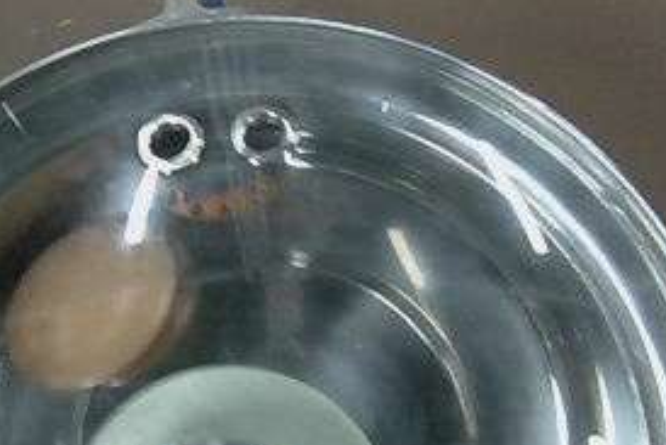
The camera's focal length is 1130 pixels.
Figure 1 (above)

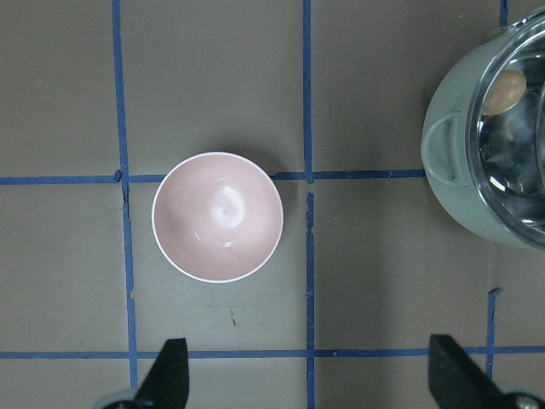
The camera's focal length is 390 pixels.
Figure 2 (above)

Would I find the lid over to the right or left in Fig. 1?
Left.
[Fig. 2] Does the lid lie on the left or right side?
Right.
